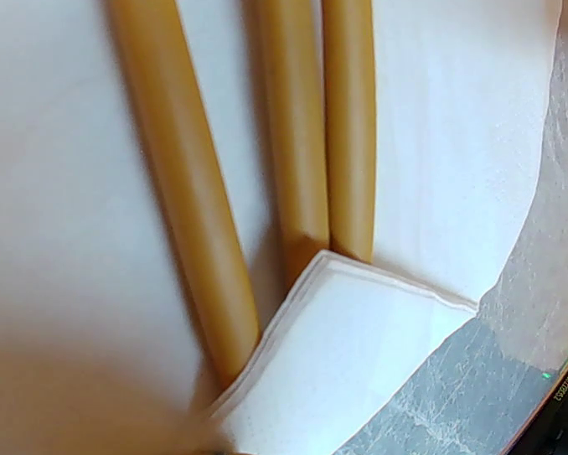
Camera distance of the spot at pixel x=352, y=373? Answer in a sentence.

The estimated depth of the spot at pixel x=352, y=373 from the camera is 11 centimeters.

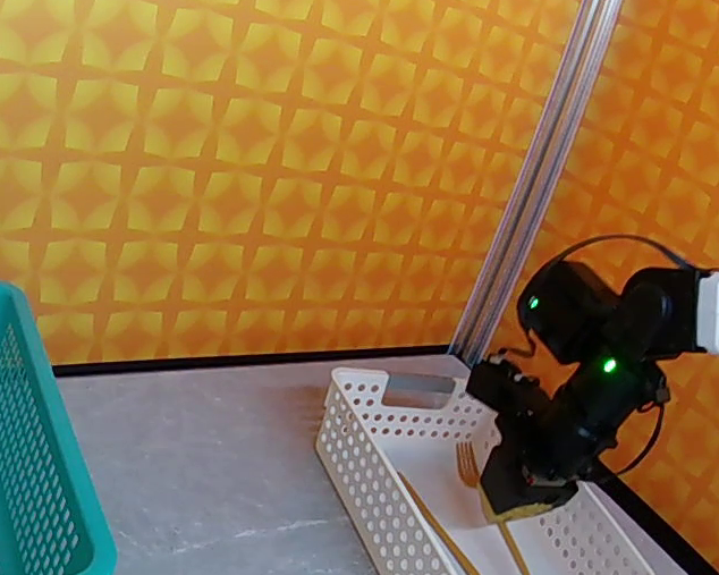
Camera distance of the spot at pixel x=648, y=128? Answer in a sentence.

The estimated depth of the spot at pixel x=648, y=128 from the camera is 87 centimeters.

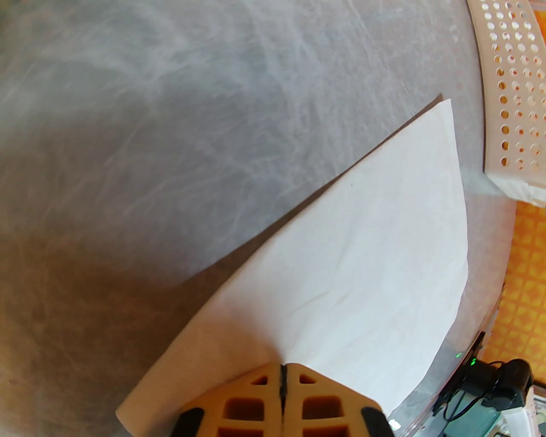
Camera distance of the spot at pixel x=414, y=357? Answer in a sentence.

The estimated depth of the spot at pixel x=414, y=357 from the camera is 17 centimeters.

